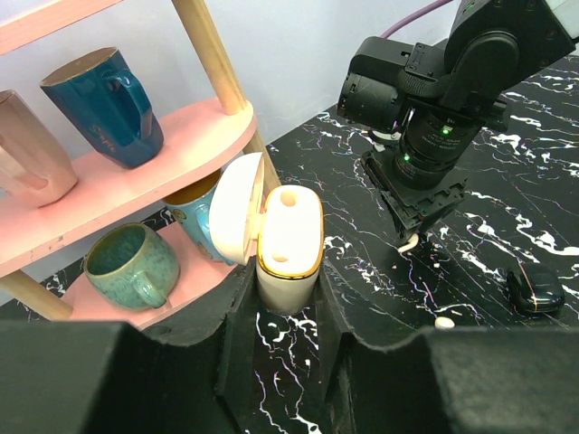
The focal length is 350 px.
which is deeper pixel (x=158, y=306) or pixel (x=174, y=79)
Pixel (x=174, y=79).
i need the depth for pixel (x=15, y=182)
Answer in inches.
14.1 inches.
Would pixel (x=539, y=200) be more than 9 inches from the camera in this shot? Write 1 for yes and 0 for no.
1
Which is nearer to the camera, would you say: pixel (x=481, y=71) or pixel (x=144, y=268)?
Pixel (x=481, y=71).
